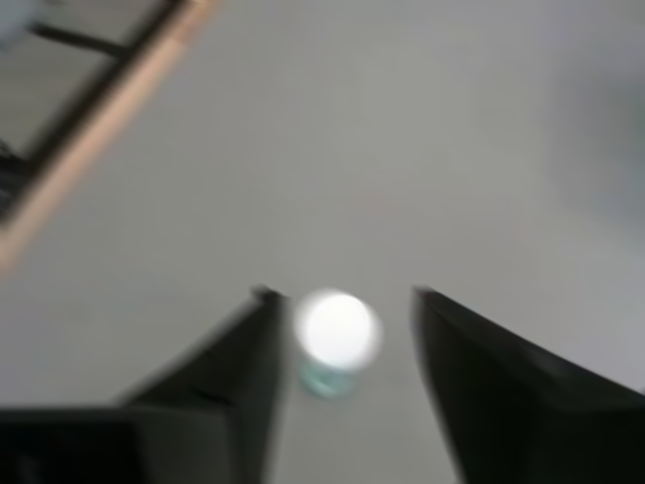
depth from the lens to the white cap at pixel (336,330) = 6 inches
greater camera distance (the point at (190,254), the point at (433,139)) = The point at (433,139)
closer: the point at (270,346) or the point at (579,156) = The point at (270,346)
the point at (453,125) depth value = 12 inches
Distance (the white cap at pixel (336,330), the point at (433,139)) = 7 inches
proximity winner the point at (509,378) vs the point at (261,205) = The point at (509,378)
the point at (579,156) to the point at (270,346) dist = 12 inches
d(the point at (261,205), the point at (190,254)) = 2 inches
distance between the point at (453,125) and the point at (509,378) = 11 inches
